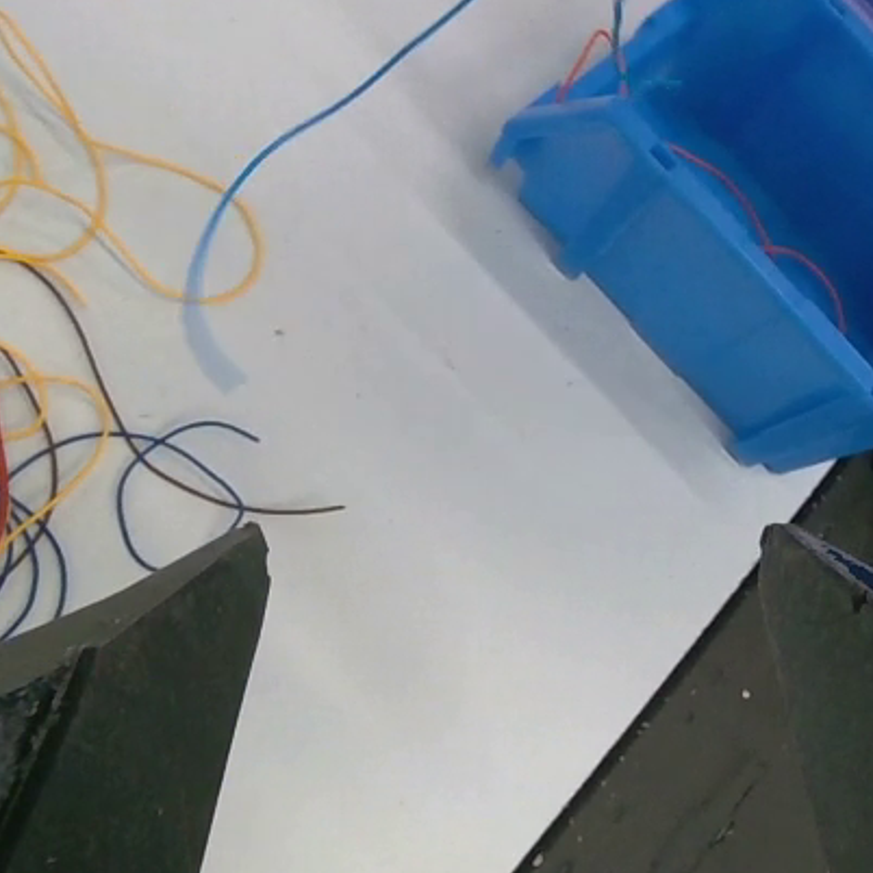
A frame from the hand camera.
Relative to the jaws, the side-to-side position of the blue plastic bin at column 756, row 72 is 130 mm to the right.
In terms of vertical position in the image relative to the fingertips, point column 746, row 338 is further up.
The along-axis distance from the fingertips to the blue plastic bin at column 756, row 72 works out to 358 mm.
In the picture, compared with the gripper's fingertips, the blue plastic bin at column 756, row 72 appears higher.
